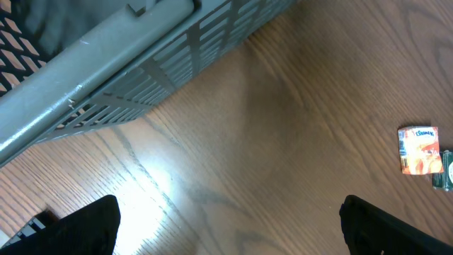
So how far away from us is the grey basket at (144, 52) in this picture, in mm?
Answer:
124 mm
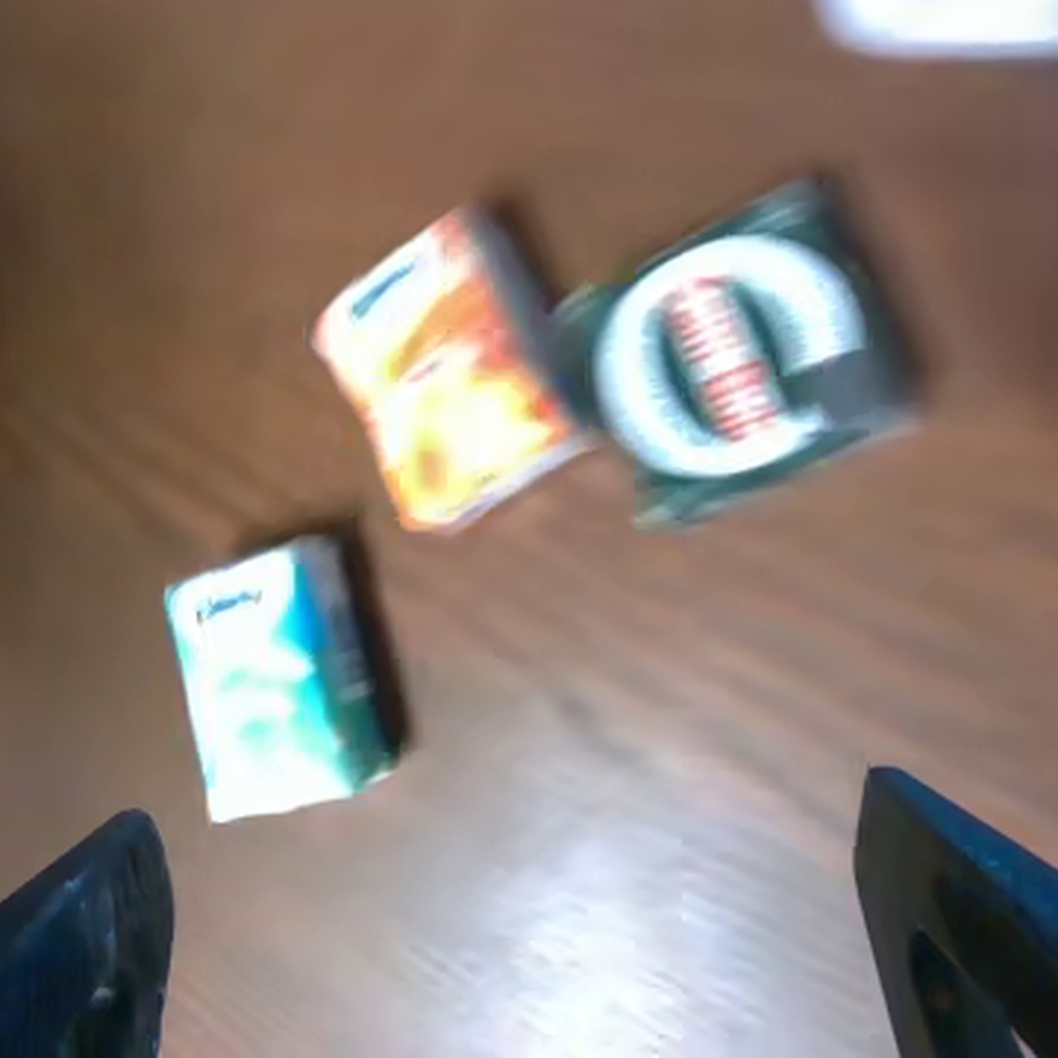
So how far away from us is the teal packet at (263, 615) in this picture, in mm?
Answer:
278 mm
